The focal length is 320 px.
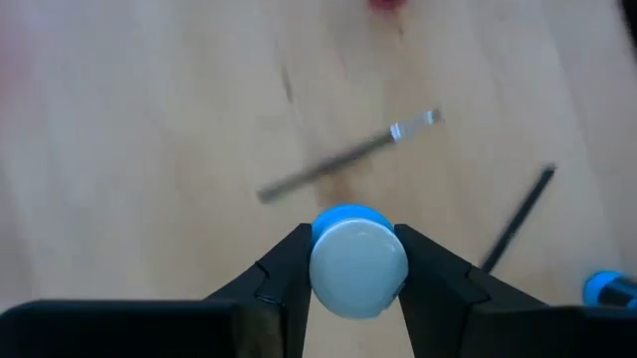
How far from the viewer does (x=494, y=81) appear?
22.1 centimetres

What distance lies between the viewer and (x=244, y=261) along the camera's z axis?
0.24 metres

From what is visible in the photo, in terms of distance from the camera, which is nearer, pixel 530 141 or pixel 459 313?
pixel 459 313

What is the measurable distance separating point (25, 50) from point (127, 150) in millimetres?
118

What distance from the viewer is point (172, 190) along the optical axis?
9.55 inches

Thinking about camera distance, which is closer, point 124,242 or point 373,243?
point 373,243

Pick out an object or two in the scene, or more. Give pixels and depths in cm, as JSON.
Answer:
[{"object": "white cap", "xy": [320, 261], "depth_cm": 8.5}]

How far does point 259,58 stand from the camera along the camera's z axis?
23.6 centimetres

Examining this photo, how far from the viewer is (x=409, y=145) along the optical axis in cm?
22.7

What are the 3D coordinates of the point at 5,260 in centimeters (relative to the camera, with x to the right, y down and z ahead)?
(-25.3, 6.2, 25.6)

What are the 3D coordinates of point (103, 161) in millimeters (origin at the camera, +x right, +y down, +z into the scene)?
(-169, -16, 248)

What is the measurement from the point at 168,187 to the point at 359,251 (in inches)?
7.95

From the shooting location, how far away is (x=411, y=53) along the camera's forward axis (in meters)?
0.23

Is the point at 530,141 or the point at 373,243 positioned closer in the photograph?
the point at 373,243

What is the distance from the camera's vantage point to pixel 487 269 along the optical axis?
0.22 metres

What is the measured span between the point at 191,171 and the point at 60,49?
0.14 meters

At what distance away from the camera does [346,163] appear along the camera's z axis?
23.1 cm

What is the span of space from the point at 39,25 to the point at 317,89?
227 mm
